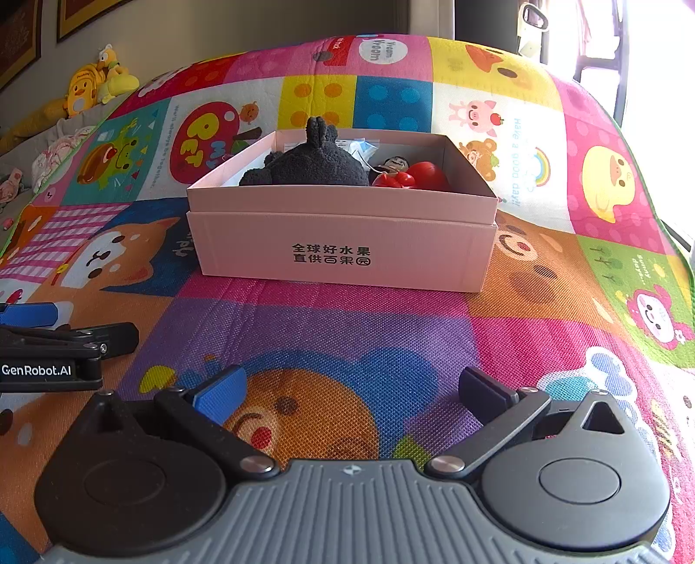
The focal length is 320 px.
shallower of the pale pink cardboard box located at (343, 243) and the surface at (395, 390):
the surface at (395, 390)
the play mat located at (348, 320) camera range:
18.9 cm
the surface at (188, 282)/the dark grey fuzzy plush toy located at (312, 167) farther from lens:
the surface at (188, 282)
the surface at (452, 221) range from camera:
18.1 cm
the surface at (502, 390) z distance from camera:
9.6 cm
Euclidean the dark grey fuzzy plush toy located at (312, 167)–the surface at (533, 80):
41.0 cm
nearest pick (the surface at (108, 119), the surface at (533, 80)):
the surface at (533, 80)
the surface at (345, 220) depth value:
18.6 cm
